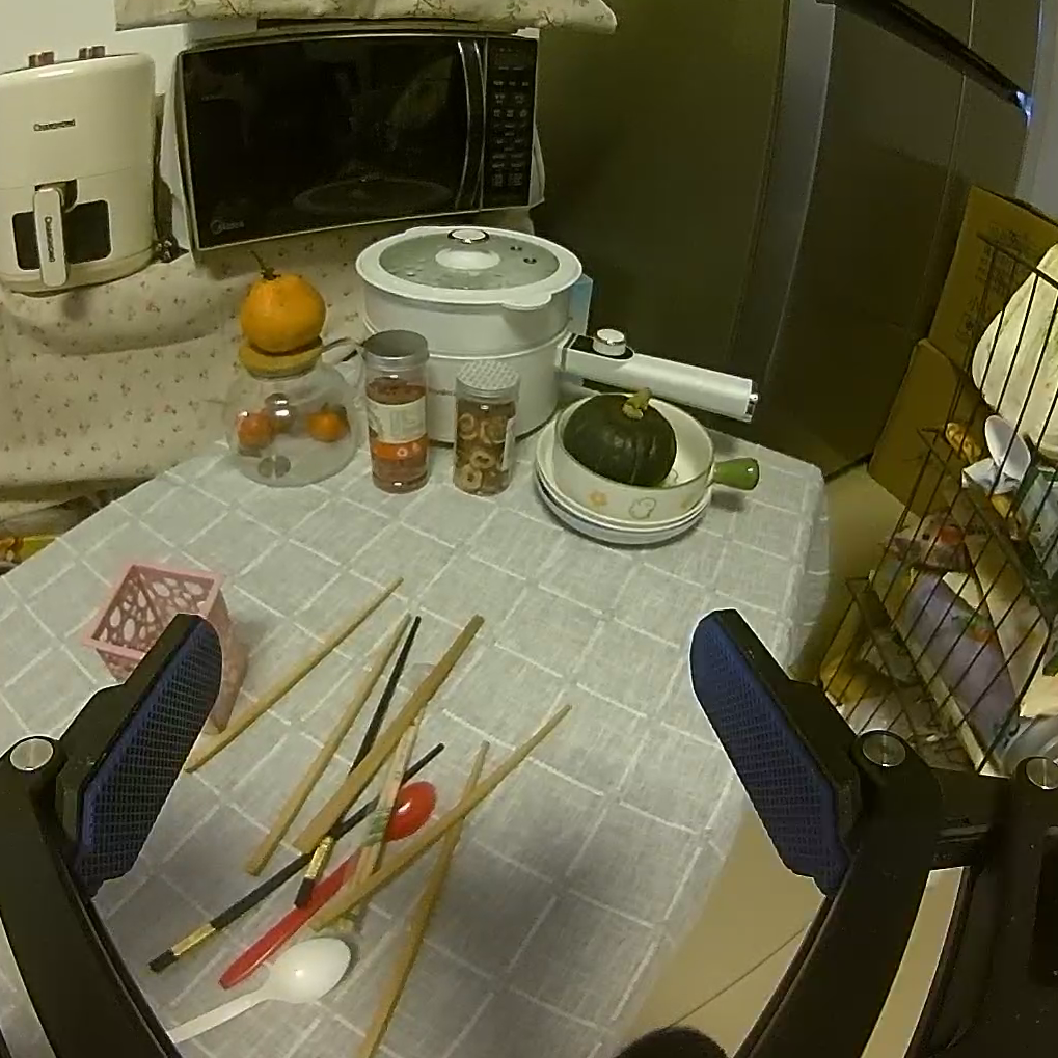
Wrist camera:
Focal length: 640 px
Report the depth value at the white plastic spoon at column 319, row 962.
Options: 45.0 centimeters | 25.7 centimeters | 14.7 centimeters
=> 25.7 centimeters
How do the red spoon at column 416, row 798 and the white cooker compare, which is closer to the camera?
Options: the white cooker | the red spoon
=> the red spoon
Could a parallel gripper set to 18 centimeters close around the green squash?
Options: No | Yes
=> Yes
